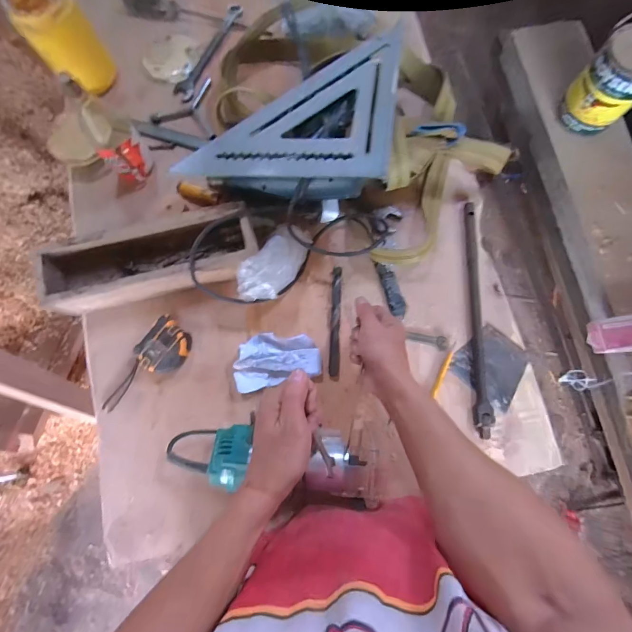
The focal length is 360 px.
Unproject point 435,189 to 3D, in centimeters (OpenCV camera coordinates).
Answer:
(20.1, -21.2, 61.4)

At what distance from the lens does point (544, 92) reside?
111.7cm

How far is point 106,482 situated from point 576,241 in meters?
1.252

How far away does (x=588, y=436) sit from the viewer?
123.4cm

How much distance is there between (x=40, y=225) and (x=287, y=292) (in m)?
1.034

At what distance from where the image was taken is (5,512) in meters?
1.220

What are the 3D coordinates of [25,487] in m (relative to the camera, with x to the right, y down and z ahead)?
(-0.986, 0.582, 1.238)

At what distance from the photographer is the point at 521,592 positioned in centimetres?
27.5

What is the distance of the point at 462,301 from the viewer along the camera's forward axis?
0.579 m

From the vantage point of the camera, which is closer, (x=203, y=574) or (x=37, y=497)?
(x=203, y=574)

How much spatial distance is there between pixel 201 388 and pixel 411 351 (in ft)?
1.098

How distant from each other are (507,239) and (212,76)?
1.201 m

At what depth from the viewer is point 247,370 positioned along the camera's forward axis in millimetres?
555

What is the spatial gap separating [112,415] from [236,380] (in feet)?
0.655

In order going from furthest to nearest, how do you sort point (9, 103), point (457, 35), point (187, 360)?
point (457, 35) > point (9, 103) > point (187, 360)

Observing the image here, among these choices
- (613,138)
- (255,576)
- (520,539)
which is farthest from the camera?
(613,138)

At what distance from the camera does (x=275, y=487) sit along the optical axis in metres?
0.325

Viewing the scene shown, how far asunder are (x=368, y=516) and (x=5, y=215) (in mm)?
1334

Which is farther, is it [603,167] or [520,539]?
[603,167]

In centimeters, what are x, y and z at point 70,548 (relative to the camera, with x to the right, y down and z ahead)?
(-83.0, 78.5, 123.0)

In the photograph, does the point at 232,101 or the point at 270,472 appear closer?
the point at 270,472

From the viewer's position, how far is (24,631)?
119.1 centimetres

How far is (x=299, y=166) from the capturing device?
0.483 meters
